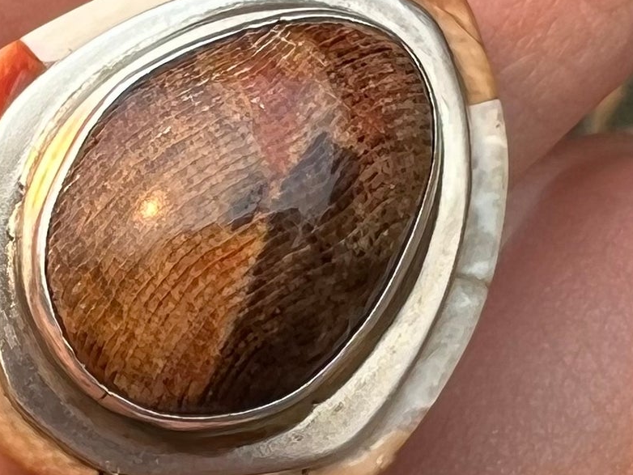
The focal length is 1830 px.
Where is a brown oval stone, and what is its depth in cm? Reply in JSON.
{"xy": [240, 217], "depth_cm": 9.8}
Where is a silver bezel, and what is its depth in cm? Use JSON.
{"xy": [44, 167], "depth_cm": 10.3}
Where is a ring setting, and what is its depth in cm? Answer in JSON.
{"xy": [223, 233], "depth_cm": 9.8}
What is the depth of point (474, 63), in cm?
10.5
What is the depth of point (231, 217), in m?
0.098
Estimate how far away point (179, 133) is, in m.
0.099
